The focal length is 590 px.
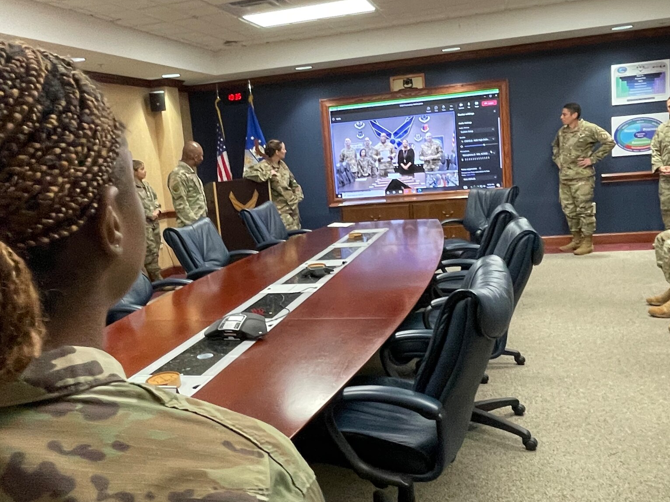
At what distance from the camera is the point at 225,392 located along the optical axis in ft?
5.50

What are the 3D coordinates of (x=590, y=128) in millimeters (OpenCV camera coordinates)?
(2877, -1385, 6623)

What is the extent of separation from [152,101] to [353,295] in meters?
5.50

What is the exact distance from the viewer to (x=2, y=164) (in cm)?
52

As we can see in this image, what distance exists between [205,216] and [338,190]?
219cm

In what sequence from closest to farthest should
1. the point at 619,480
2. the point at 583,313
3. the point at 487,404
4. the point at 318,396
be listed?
the point at 318,396 < the point at 619,480 < the point at 487,404 < the point at 583,313

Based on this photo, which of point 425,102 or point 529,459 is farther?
point 425,102

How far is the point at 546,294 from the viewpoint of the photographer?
5157 mm

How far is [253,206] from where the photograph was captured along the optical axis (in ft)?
22.2

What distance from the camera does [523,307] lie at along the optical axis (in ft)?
15.8

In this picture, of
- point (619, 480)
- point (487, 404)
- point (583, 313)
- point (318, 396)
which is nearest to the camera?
point (318, 396)

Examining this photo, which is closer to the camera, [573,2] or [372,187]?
[573,2]

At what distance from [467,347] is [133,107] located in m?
6.31

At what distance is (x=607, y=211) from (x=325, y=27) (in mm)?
3978

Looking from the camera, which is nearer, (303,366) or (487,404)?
(303,366)

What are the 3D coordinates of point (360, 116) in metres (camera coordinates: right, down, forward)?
(0.33, -1.75, 7.62)

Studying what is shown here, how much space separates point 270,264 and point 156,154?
14.5 feet

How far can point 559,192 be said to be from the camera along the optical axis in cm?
711

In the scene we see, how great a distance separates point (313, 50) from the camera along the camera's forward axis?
6.88 meters

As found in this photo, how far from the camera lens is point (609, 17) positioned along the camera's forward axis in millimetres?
6114

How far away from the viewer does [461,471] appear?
2515 mm

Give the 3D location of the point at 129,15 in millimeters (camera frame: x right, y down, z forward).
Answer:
(-1778, -2040, 5002)

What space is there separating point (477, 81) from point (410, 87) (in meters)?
0.82
